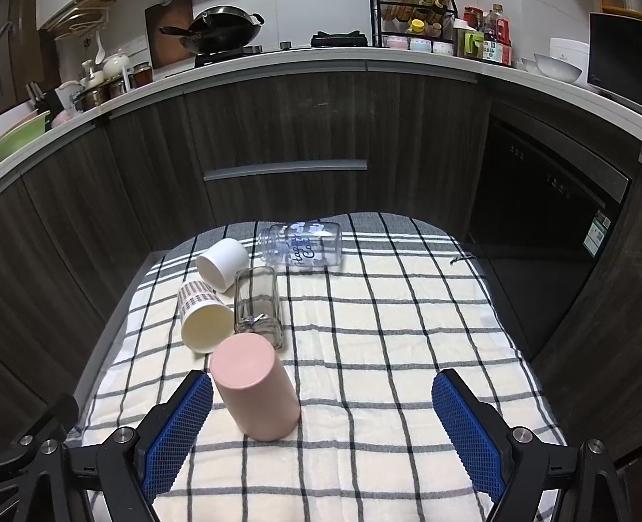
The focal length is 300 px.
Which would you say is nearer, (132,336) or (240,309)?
(240,309)

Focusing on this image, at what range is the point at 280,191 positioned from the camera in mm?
1062

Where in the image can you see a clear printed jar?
(302, 250)

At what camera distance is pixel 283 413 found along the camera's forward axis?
0.822 ft

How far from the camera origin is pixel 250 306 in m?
0.339

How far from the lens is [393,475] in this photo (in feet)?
0.750

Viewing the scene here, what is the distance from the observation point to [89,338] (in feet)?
2.661

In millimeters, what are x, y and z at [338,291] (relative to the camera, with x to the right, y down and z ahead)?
(26, 45, 435)

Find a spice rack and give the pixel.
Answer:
[414, 13]

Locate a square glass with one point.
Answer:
(257, 303)

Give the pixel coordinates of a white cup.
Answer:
(220, 263)

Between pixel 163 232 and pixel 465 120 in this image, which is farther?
pixel 163 232

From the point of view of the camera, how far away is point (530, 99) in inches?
21.16

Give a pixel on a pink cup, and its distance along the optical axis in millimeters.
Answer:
[255,388], 215 millimeters

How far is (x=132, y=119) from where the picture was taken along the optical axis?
0.859m

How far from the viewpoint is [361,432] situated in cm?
26.9

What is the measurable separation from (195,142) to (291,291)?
2.610 feet

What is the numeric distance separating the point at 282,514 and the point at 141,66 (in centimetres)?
174.8

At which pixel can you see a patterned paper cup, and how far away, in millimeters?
(201,314), 331 millimeters

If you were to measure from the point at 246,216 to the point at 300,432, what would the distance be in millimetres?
970

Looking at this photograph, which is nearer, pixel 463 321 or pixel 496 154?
pixel 463 321

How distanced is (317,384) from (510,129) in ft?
2.734

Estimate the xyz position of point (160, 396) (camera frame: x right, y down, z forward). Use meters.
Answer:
(-0.203, 0.165, 0.305)
